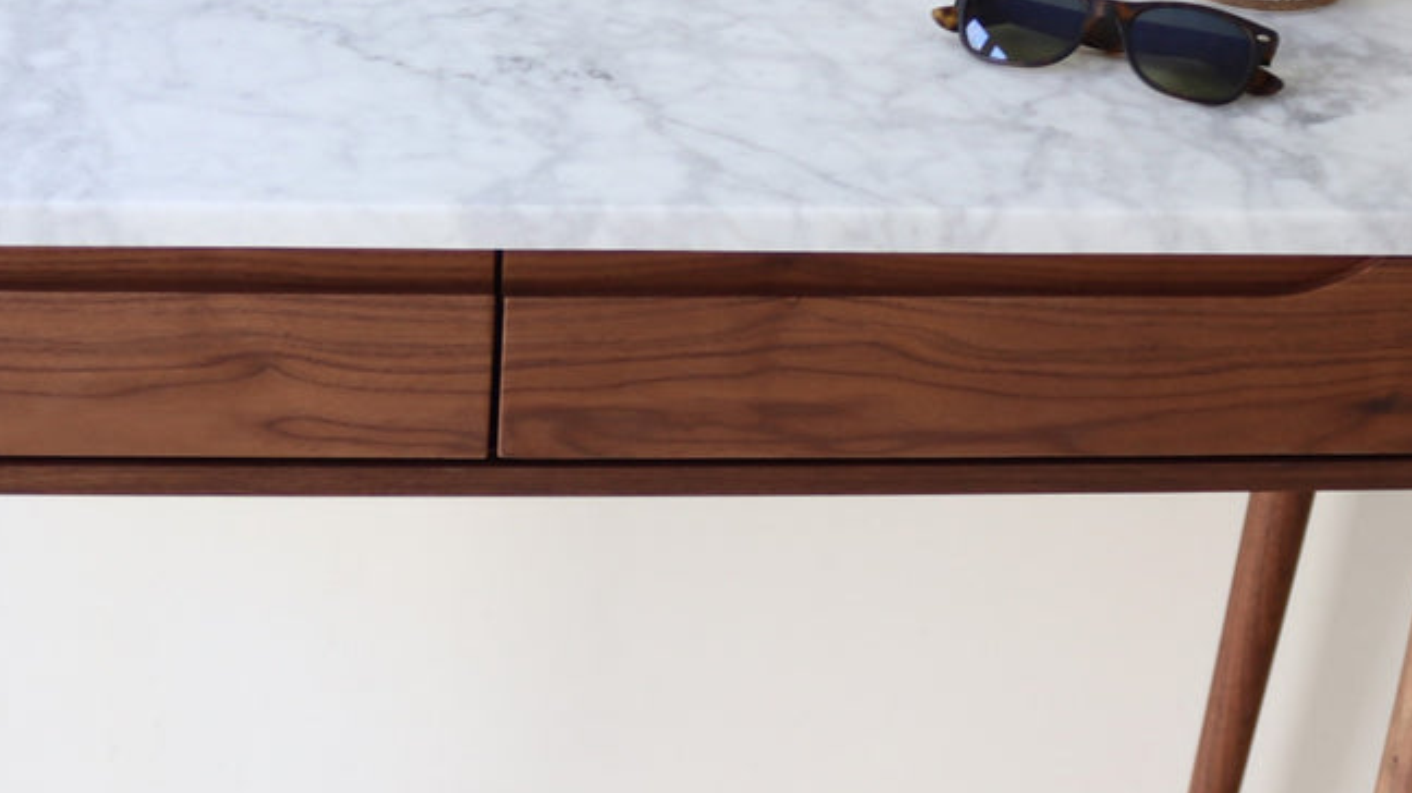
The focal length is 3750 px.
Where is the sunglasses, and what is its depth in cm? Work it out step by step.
Location: (1114, 29)
Edges: (938, 11), (1284, 81)
Apparent size = sqrt((1284 - 938)^2 + (81 - 11)^2) = 353 px
Physical size ≈ 14.4 cm
Distance = focal length * physical size / apparent size = 3750 * 14.4 / 353 = 153.0 cm
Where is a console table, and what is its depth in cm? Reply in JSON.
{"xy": [423, 266], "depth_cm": 144.3}
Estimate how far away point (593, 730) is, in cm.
198.5
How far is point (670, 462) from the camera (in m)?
1.488
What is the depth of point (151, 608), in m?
1.934
